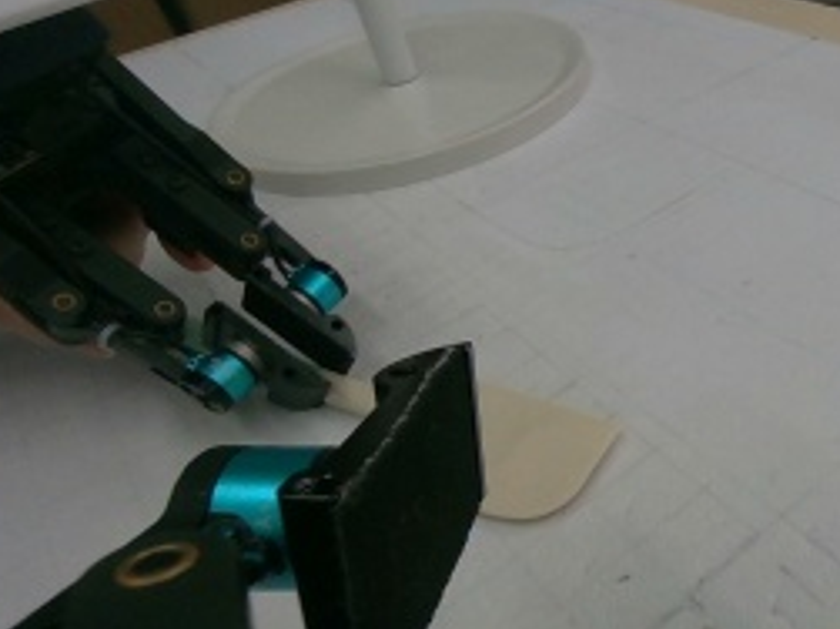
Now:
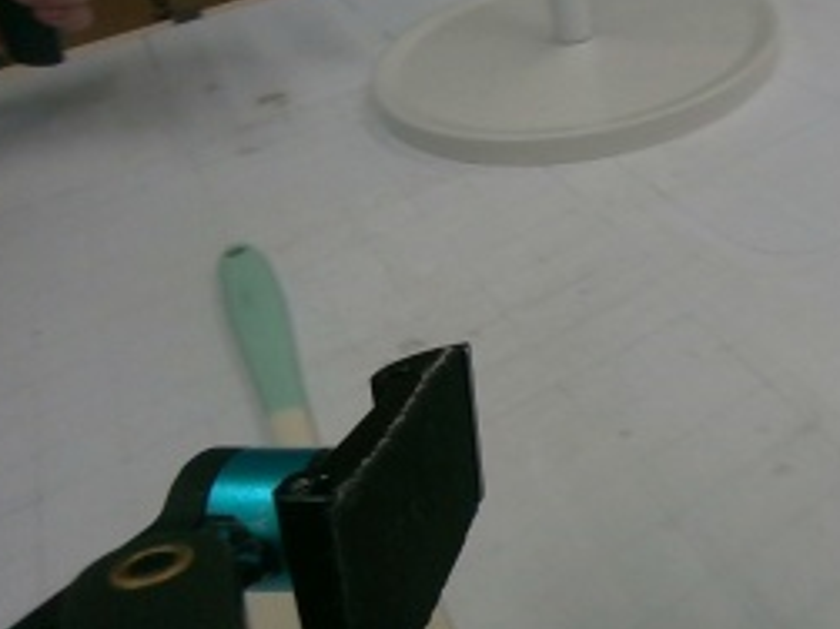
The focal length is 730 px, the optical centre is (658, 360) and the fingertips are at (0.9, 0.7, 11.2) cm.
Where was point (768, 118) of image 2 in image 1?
[570, 137]
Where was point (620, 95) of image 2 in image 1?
[436, 126]
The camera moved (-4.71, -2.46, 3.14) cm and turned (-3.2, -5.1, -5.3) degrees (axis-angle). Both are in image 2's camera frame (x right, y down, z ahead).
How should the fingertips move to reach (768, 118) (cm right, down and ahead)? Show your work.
Match in image 1: (570, 137)
Lens distortion: small
Without the rotation = (570, 137) rotated by (3.2, 5.1, 5.3) degrees = (657, 89)
Shift in x = 657 - 768 = -111 px
Pixels from centre = 657 - 658 = -1 px
Depth = (focal length * move right - pixels from centre * move ahead) / shift = (730 * (-4.71) - (-1) * 3.14) / (-111) = (-3438.3 - (-3.14)) / (-111) = -3435.16 / (-111) = 30.9 cm
Right of the camera = (x - centre x) * depth / focal length = (768 - 658) * 30.9 / 730 = 4.7 cm
Down from the camera = (y - centre y) * depth / focal length = (118 - 360) * 30.9 / 730 = -10.2 cm
From the fingertips = (right, down, depth) - fingertips = (4.7, -10.2, 30.9) - (0.9, 0.7, 11.2) = (3.8, -10.9, 19.7) cm
Would closing now pinch that exact spot? no
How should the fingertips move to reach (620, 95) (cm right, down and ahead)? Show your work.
Match in image 1: (436, 126)
Lens distortion: small
Without the rotation = (436, 126) rotated by (3.2, 5.1, 5.3) degrees = (526, 69)
Shift in x = 526 - 620 = -94 px
Pixels from centre = 526 - 658 = -132 px
Depth = (focal length * move right - pixels from centre * move ahead) / shift = (730 * (-4.71) - (-132) * 3.14) / (-94) = (-3438.3 - (-414.48)) / (-94) = -3023.82 / (-94) = 32.2 cm
Right of the camera = (x - centre x) * depth / focal length = (620 - 658) * 32.2 / 730 = -1.7 cm
Down from the camera = (y - centre y) * depth / focal length = (95 - 360) * 32.2 / 730 = -11.7 cm
From the fingertips = (right, down, depth) - fingertips = (-1.7, -11.7, 32.2) - (0.9, 0.7, 11.2) = (-2.6, -12.4, 21.0) cm
Would closing now pinch that exact spot? no
